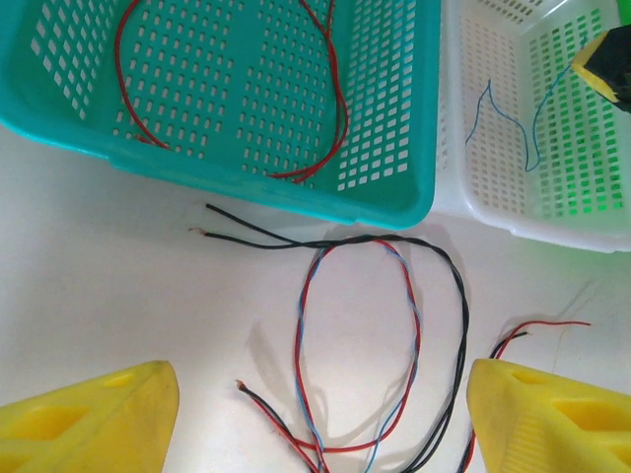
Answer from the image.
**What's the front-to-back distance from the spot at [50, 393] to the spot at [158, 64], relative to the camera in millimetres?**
230 mm

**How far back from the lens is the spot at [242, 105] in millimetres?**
330 mm

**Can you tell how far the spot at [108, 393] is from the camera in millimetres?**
75 mm

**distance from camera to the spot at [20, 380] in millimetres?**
238 mm

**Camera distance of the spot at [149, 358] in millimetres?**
272 mm

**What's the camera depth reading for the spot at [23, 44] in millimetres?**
183 mm

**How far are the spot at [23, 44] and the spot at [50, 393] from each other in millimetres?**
185 mm

